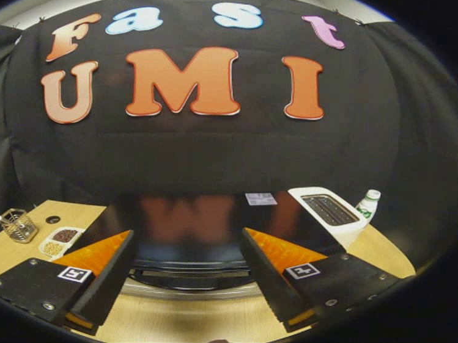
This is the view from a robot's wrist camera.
(1) What's the camera depth reading for the point at [48, 134]? Use metres. Answer in JSON.
Solution: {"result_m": 0.595}
(2) Work out how far the white pop-up toaster @ [330, 215] is from the camera's viewpoint. Use metres. Answer in JSON.
Solution: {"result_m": 0.368}
(3) Let me check the distance from the white divided dish @ [59, 240] to the white pop-up toaster @ [330, 215]. Use metres. Answer in JSON.
Solution: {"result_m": 0.704}
